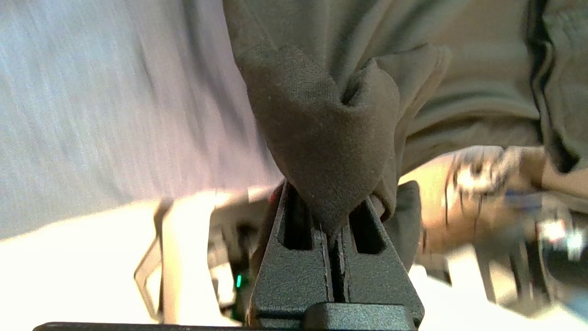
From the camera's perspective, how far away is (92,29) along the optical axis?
14.8 cm

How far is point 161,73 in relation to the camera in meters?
0.171

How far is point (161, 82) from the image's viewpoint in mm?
173

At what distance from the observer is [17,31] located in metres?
0.137

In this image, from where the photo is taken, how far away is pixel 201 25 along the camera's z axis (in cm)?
16.6

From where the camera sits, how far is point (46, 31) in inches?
5.52

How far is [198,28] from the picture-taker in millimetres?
167

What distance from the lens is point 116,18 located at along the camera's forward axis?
151 millimetres

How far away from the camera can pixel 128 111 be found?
6.88 inches
